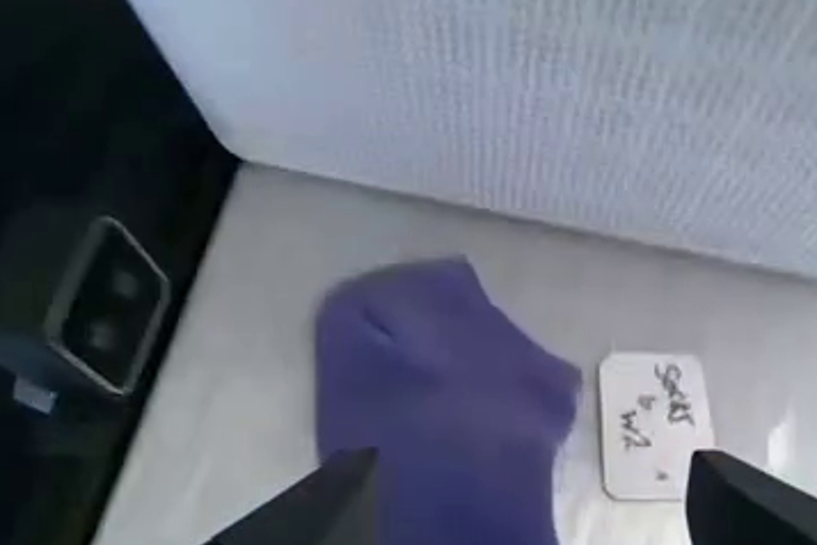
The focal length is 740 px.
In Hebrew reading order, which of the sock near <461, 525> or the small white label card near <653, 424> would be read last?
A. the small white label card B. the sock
B
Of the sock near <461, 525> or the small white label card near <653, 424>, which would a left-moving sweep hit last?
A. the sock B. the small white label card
A
